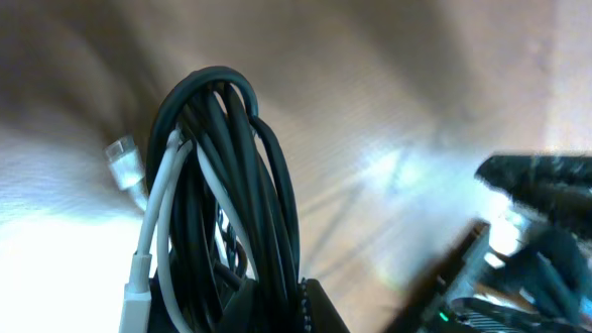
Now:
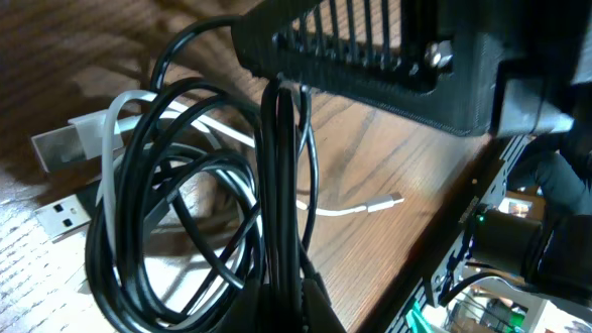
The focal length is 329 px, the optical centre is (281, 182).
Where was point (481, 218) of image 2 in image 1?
[445, 318]
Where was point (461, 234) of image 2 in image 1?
[423, 328]
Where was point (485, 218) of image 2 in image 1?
[449, 320]
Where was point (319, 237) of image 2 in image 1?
hidden
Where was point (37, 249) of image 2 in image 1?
[53, 300]
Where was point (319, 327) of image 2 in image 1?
on the gripper
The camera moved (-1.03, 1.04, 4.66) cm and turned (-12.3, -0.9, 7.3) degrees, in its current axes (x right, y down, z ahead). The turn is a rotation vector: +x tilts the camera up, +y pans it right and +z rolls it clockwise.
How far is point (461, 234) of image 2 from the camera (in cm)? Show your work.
Same point in image 1: (423, 328)
Lens distortion: small
Without the rotation = (423, 328) rotated by (12.3, 0.9, -7.3) degrees = (432, 233)
Shift in x = 432 - 461 = -29 px
Pixels from centre = 432 - 281 = 151 px
Depth = (focal length × move right - pixels from centre × move ahead) / shift = (329 × (-1.03) - 151 × 4.66) / (-29) = (-338.87 - 703.66) / (-29) = -1042.53 / (-29) = 35.9 cm
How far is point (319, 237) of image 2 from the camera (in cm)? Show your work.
Same point in image 1: hidden, so can't triangulate
Depth by eye ≈ 23.8 cm
